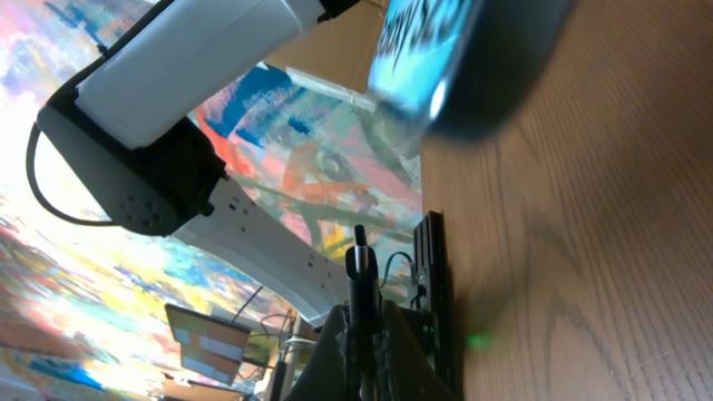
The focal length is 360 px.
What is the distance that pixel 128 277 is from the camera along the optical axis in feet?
5.744

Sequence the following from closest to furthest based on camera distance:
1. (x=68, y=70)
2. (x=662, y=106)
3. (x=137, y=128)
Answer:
(x=137, y=128), (x=662, y=106), (x=68, y=70)

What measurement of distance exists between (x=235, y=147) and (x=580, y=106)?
88.6 centimetres

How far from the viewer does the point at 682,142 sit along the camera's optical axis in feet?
0.841

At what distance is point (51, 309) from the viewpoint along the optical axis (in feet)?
7.116

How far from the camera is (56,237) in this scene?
1.549 m

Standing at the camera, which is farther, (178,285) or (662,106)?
(178,285)

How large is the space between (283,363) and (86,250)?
3.350 feet

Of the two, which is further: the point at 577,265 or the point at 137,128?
the point at 577,265

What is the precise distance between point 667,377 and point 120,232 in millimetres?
1678

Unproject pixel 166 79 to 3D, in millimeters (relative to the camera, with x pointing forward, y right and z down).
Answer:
(231, -120, -77)

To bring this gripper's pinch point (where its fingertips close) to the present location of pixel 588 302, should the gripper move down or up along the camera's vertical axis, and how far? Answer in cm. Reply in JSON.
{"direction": "down", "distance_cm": 4.9}

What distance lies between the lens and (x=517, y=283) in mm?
378

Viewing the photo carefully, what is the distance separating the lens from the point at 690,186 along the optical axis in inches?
9.55

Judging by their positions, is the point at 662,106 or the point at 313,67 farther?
the point at 313,67

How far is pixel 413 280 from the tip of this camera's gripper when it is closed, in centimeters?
46.6

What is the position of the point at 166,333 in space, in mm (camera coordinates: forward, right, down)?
(2262, -1175, 851)

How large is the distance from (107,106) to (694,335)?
0.403 metres

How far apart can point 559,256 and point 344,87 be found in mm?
644

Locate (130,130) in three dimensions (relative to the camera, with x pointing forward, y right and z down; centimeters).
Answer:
(25.9, -16.1, -4.9)

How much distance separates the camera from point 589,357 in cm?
27.5

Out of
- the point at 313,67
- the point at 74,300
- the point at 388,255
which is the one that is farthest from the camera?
the point at 74,300

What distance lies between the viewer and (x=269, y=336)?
2036 mm

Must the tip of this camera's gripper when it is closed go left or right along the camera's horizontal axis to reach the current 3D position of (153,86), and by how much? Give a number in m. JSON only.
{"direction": "left", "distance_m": 0.131}

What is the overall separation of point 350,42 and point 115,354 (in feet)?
9.945

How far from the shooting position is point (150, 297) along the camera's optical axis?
1897mm

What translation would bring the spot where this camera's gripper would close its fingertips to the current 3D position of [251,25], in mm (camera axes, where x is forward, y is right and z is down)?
(109, -58, -133)
